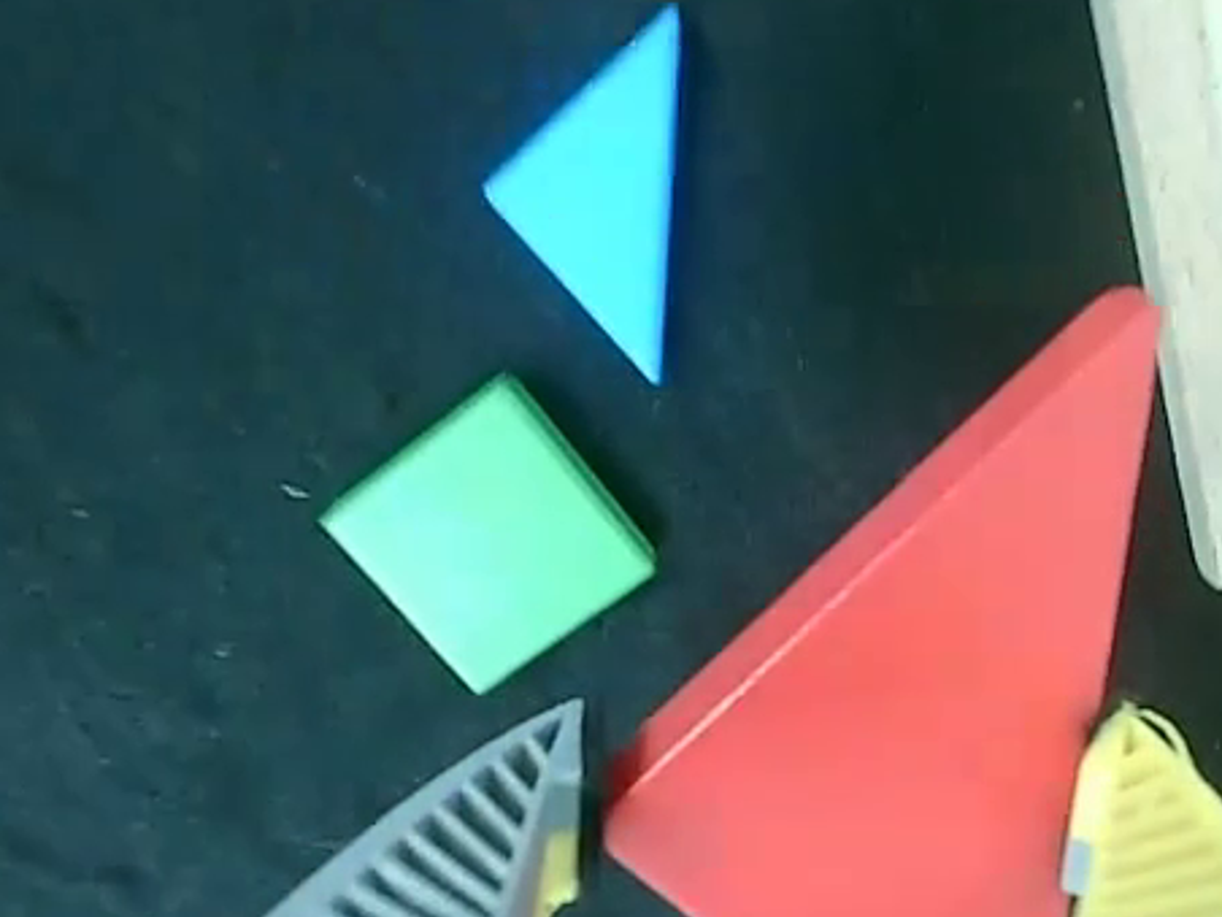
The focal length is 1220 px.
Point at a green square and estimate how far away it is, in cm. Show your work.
Position in the image: (485, 528)
Endpoints: (411, 442), (567, 633)
Span in the image = √((567 - 411)² + (633 - 442)²) = 247 px
Real span ≈ 3.6 cm
Distance = focal length · real span / span in the image = 1220 · 3.6 / 247 = 17.8 cm
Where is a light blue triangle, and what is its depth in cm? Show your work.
Position in the image: (609, 187)
Endpoints: (485, 183), (671, 195)
Span in the image = √((671 - 485)² + (195 - 183)²) = 186 px
Real span ≈ 2.4 cm
Distance = focal length · real span / span in the image = 1220 · 2.4 / 186 = 15.7 cm
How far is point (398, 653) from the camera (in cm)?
19.6
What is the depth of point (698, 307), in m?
0.173
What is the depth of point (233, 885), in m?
0.214
